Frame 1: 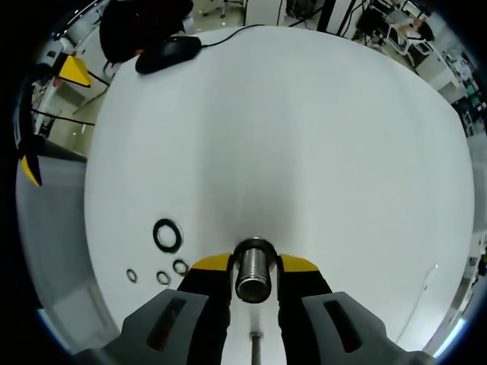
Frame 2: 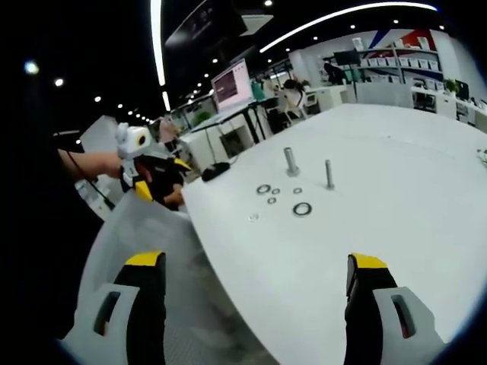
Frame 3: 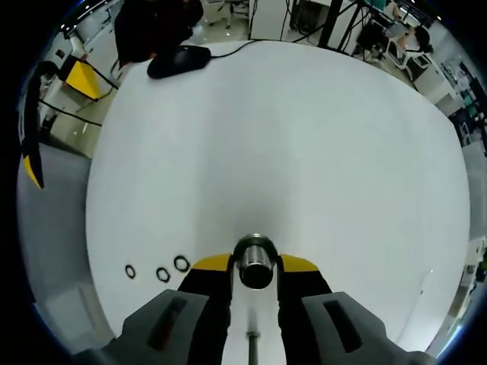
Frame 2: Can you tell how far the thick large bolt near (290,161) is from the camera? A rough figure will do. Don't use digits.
Three hundred fifty-eight millimetres.

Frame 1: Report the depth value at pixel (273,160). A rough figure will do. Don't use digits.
One hundred forty-one millimetres.

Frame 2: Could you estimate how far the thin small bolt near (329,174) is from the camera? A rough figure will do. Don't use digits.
Two hundred seventy-two millimetres.

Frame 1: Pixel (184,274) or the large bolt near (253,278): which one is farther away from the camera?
Pixel (184,274).

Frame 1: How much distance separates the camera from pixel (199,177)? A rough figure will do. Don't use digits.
One hundred forty-two millimetres.

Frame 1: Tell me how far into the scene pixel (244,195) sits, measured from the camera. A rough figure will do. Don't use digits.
One hundred thirty-eight millimetres.

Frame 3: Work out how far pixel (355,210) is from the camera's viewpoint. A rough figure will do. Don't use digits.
One hundred forty-seven millimetres.

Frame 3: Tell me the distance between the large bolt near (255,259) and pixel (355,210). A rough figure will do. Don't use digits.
One hundred twenty-eight millimetres.

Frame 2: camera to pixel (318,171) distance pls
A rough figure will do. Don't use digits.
Three hundred forty-eight millimetres.

